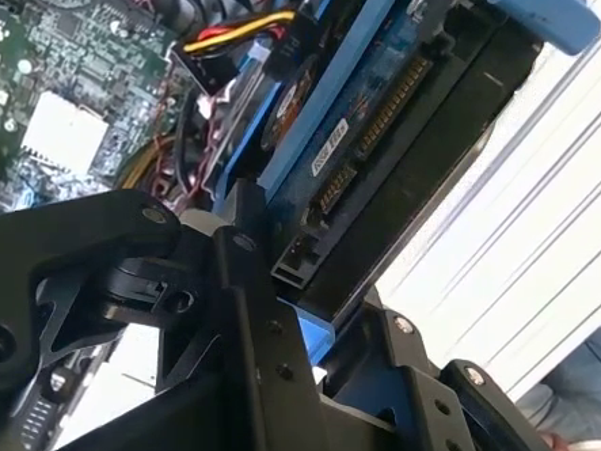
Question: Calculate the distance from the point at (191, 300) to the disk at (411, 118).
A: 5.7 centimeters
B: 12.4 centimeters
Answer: A

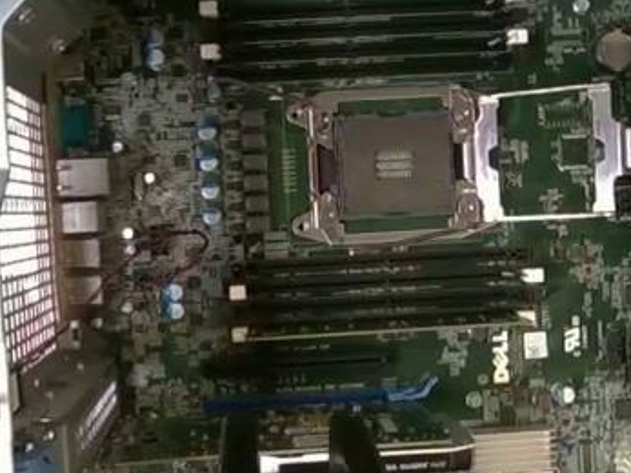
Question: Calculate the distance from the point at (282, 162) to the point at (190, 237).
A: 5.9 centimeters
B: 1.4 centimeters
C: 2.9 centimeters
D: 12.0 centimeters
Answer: A

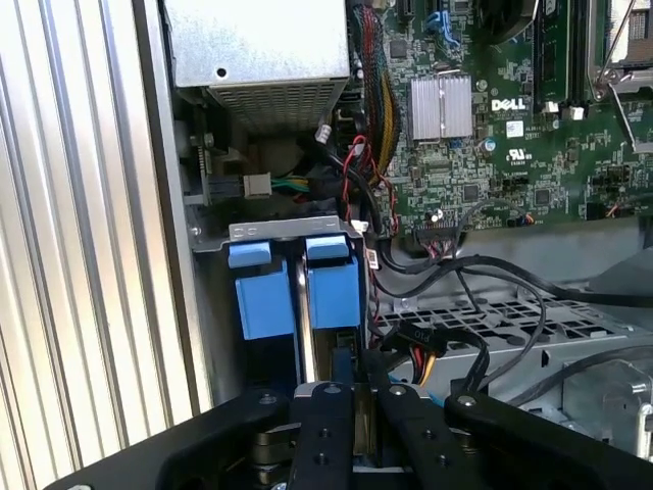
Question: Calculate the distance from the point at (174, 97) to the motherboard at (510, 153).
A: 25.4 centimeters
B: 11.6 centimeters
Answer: A

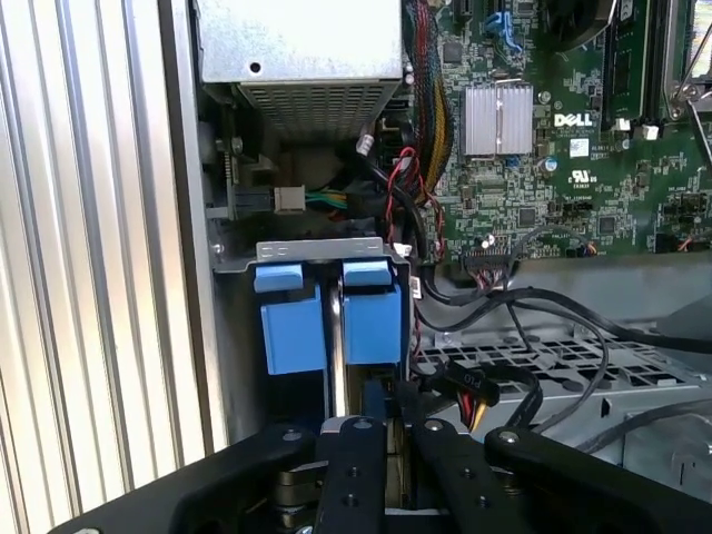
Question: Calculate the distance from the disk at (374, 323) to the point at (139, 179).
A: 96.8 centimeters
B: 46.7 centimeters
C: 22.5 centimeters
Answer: C

